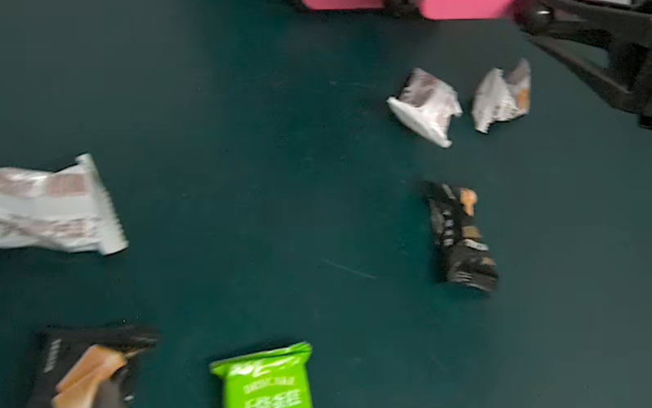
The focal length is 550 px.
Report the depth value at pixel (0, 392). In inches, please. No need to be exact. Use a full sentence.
In camera coordinates, pixel (0, 392) has a depth of 11 in.

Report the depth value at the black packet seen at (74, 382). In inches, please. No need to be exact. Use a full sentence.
In camera coordinates, the black packet seen at (74, 382) has a depth of 11 in.

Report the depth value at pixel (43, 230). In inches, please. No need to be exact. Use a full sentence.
In camera coordinates, pixel (43, 230) has a depth of 12 in.

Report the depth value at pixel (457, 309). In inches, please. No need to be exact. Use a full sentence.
In camera coordinates, pixel (457, 309) has a depth of 15 in.

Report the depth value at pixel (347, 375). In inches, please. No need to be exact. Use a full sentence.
In camera coordinates, pixel (347, 375) has a depth of 13 in.

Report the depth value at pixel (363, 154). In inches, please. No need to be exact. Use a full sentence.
In camera coordinates, pixel (363, 154) has a depth of 16 in.

